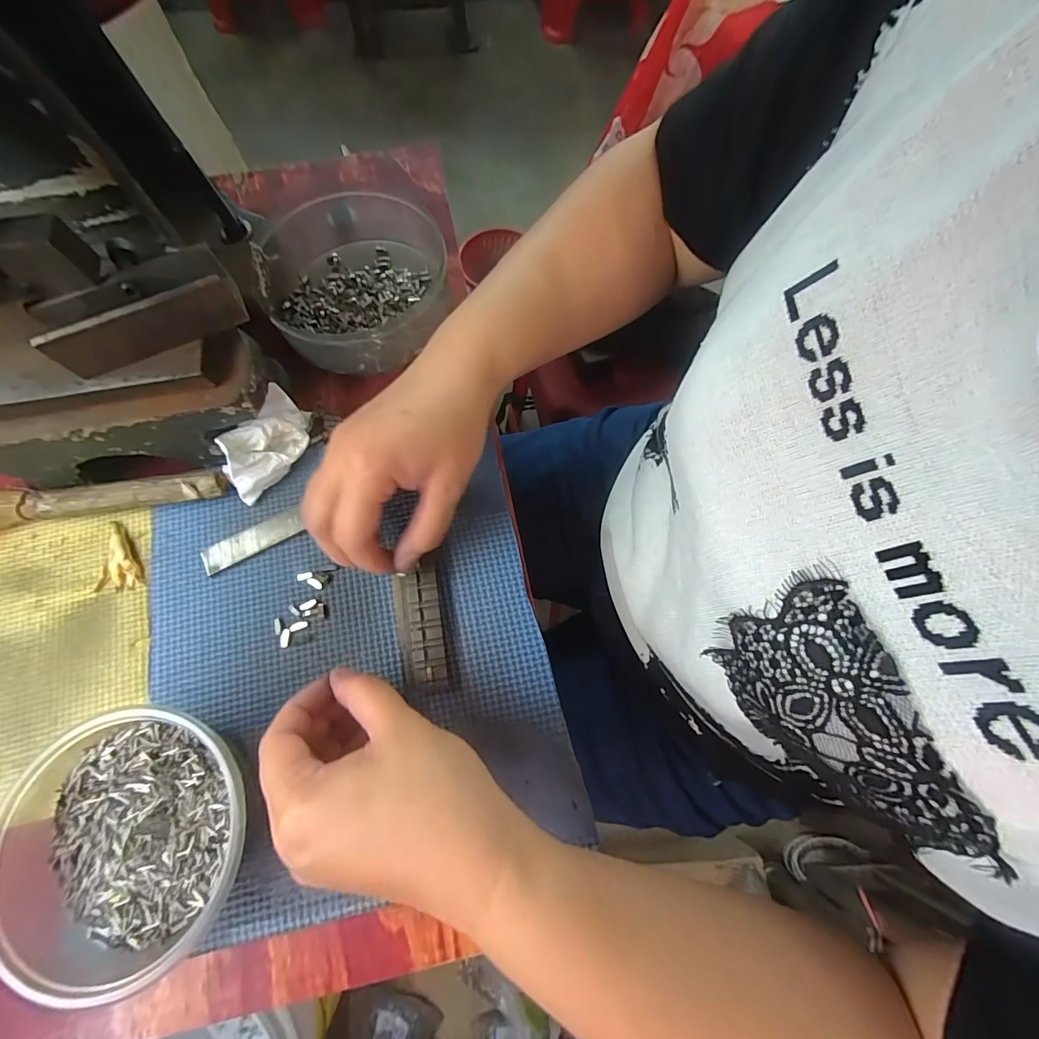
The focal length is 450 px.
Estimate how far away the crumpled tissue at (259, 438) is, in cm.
29.3
